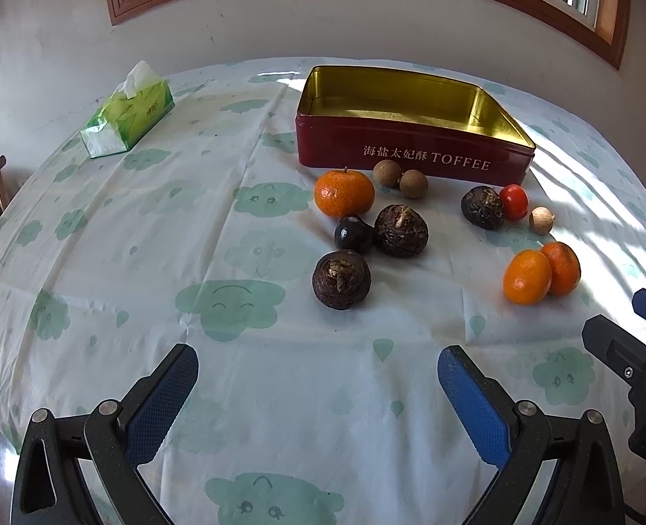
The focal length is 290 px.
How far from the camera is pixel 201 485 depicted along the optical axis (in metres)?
0.10

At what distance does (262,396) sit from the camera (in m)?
0.14

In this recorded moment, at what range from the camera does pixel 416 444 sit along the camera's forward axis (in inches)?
4.66

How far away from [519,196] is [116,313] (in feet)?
1.08

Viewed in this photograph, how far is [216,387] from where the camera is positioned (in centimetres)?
13.8

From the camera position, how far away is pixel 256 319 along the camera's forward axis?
0.16 m

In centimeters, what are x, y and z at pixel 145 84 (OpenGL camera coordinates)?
(-25.6, 25.9, -29.3)

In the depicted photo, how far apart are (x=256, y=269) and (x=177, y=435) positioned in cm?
11.6

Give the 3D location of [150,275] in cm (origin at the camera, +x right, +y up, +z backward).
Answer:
(-12.7, -0.9, -18.2)

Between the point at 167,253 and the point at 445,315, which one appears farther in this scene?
the point at 167,253

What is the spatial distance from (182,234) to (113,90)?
92.0cm

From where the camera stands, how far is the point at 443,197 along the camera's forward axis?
225 mm

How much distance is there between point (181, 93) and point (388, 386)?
55.0 centimetres

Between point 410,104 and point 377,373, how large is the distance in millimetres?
352

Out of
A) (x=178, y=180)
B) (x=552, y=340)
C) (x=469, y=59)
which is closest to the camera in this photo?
(x=552, y=340)

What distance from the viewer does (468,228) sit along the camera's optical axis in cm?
20.5

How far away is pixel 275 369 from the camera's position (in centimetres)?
14.5

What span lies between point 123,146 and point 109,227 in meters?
0.16

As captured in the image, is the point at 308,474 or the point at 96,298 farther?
the point at 96,298

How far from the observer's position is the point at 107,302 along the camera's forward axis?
0.548 feet

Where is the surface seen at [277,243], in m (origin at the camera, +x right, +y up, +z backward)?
(-0.031, 0.013, -0.197)

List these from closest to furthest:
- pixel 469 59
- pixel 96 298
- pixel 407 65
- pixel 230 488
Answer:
pixel 230 488 → pixel 96 298 → pixel 407 65 → pixel 469 59

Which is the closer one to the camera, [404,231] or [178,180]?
[404,231]
